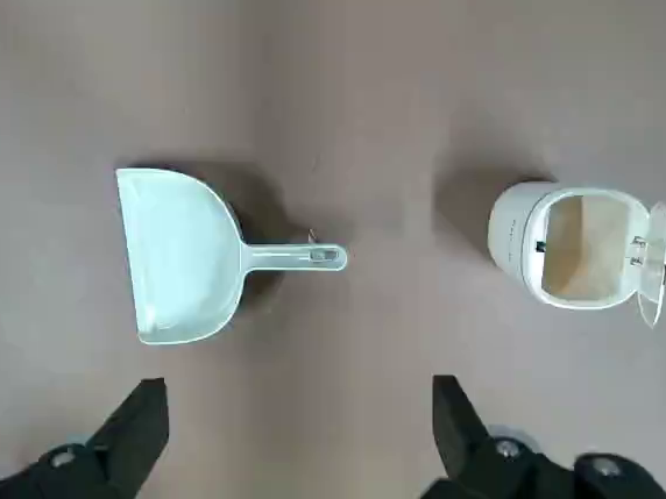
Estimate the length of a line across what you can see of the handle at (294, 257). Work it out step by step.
Actual size ≈ 12.7 cm
Edges: (243, 257), (347, 257)
Size in the image = 347 − 243 = 104 px
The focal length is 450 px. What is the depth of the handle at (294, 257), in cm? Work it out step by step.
Distance = focal length × actual size ÷ size in the image = 450 × 12.7 ÷ 104 = 55.0 cm
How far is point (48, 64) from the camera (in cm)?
56.0
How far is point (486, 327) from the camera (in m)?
0.617
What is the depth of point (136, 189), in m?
0.580
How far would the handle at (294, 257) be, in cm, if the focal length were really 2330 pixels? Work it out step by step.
Distance = focal length × actual size ÷ size in the image = 2330 × 12.7 ÷ 104 = 284.5 cm
